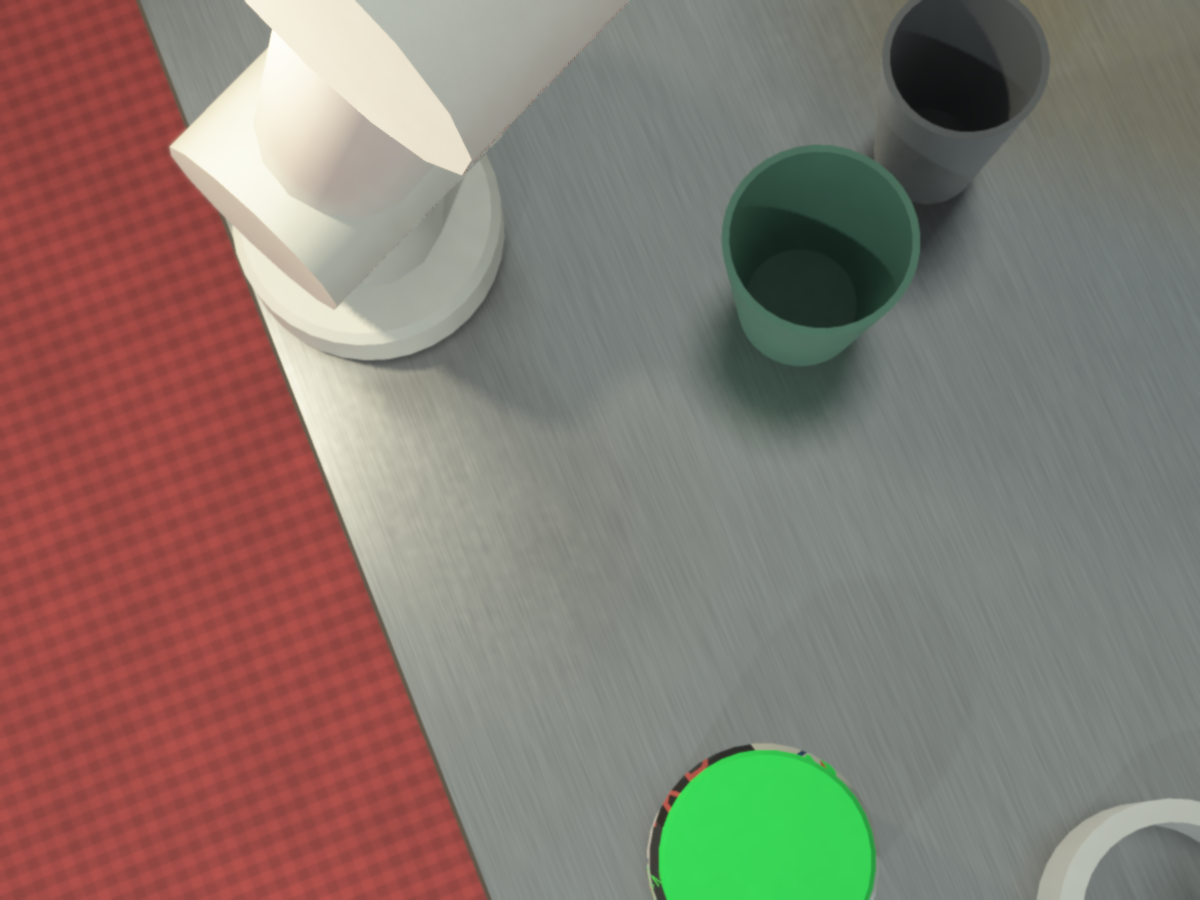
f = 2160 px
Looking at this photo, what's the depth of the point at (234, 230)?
About 92.1 cm.
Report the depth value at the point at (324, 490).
Estimated at 165.9 cm.
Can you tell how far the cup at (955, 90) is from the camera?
It's 93.6 cm away.
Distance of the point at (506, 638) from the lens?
91.8 cm from the camera.
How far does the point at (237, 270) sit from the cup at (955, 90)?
87.6 cm
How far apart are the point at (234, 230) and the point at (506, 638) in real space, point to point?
Roughly 20.9 cm.
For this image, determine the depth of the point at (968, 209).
95.3 cm from the camera.
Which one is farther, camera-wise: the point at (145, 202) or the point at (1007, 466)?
The point at (145, 202) lies farther out.
